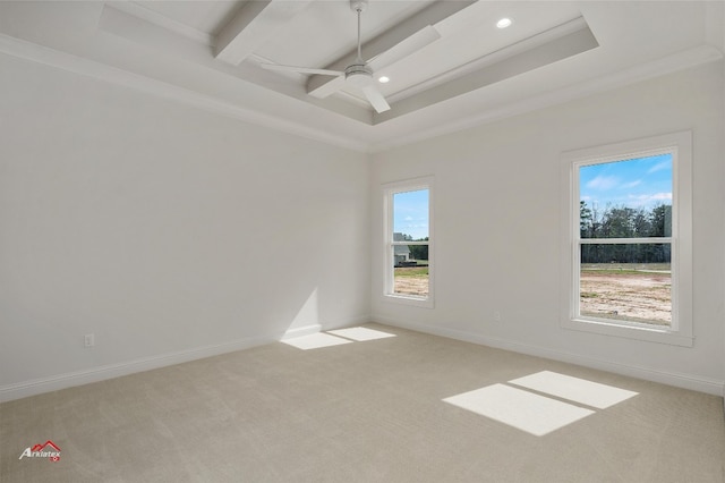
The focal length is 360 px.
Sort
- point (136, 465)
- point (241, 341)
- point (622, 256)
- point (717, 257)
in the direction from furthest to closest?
1. point (241, 341)
2. point (622, 256)
3. point (717, 257)
4. point (136, 465)

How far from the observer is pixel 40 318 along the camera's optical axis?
304 centimetres

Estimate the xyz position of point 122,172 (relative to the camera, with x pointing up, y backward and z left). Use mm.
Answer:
(660, -3488, 2308)

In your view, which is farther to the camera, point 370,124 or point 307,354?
point 370,124

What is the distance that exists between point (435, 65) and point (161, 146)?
2953 mm

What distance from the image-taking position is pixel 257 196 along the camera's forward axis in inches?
178

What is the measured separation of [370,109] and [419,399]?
144 inches

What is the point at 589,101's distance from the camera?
3691 mm

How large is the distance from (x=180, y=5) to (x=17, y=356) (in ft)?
10.2

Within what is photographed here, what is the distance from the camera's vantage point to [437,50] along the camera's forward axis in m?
3.45

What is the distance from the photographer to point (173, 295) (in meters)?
3.81

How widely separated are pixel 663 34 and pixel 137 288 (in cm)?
506

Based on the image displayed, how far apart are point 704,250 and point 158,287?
5.02 meters

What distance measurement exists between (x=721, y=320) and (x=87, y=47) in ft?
18.7

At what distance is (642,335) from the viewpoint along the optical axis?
335 centimetres

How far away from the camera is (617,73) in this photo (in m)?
3.40

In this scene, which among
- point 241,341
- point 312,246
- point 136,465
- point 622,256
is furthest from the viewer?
point 312,246

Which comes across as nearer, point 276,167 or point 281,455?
point 281,455

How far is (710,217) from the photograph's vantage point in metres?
3.02

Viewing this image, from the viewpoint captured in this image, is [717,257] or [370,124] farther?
[370,124]

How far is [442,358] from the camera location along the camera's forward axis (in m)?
3.95

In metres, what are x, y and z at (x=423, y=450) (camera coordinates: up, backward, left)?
(-1.26, -2.18, -0.37)

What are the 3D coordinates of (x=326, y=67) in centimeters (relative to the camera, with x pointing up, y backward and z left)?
(181, -377, 37)
